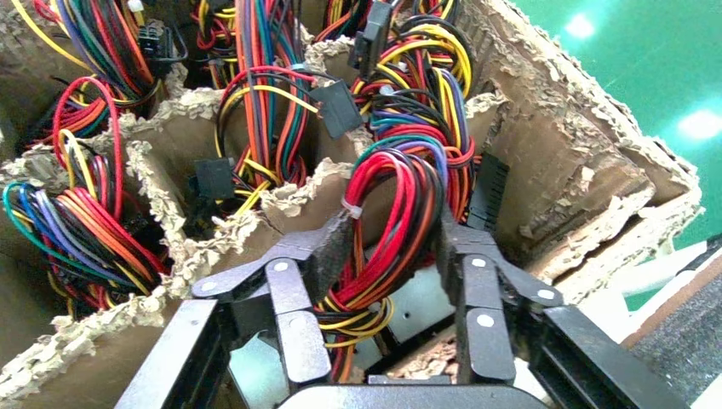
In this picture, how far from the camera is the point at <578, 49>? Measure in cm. approx. 148.5 cm
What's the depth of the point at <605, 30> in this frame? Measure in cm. approx. 154.3 cm
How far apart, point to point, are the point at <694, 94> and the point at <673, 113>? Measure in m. approx. 0.150 m
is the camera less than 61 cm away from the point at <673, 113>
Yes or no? no
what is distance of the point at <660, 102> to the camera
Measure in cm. approx. 137.8 cm
